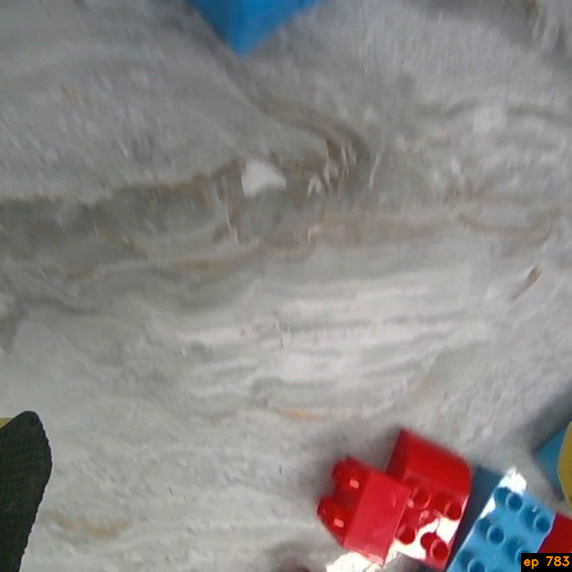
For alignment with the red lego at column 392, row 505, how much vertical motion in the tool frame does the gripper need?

down by 111 millimetres

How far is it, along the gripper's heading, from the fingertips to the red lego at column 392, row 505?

77 millimetres

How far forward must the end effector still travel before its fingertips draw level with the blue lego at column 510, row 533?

85 millimetres

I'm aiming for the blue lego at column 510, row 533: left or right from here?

right

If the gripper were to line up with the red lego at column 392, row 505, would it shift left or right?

right

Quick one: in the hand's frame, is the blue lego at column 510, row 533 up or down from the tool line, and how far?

down by 138 millimetres

